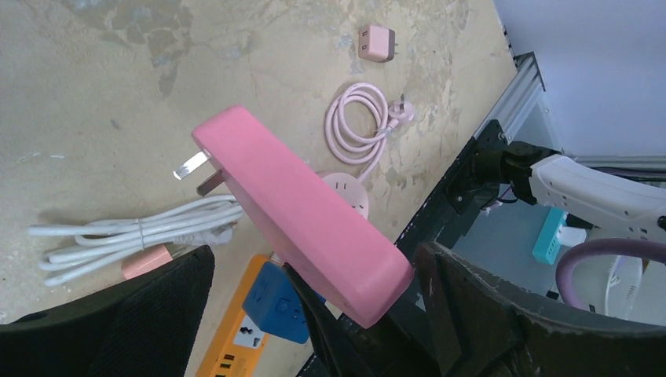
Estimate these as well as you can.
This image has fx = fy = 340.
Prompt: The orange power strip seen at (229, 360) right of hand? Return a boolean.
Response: false

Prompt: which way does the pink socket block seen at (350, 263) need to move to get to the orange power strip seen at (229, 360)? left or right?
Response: left

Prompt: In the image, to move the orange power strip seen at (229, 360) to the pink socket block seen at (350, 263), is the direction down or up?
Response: up

